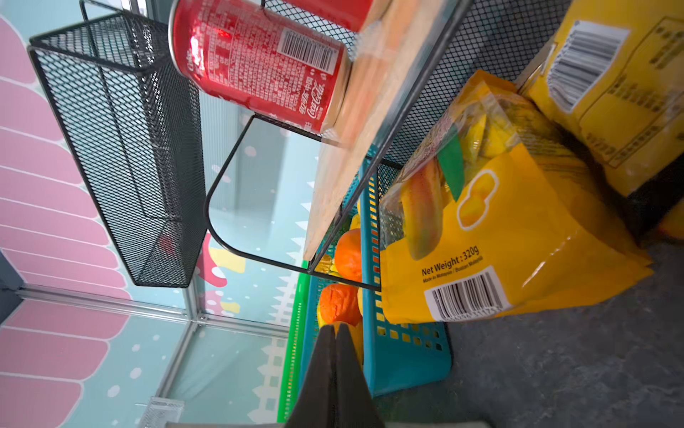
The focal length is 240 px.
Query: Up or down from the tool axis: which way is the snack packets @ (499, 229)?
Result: up
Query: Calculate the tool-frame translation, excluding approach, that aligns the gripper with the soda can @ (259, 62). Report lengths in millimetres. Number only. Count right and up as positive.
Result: [-47, 95]
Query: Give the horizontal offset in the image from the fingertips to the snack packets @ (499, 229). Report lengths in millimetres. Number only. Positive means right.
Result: 85
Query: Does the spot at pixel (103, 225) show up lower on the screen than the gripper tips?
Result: no
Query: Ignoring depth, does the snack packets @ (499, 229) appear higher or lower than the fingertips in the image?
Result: higher
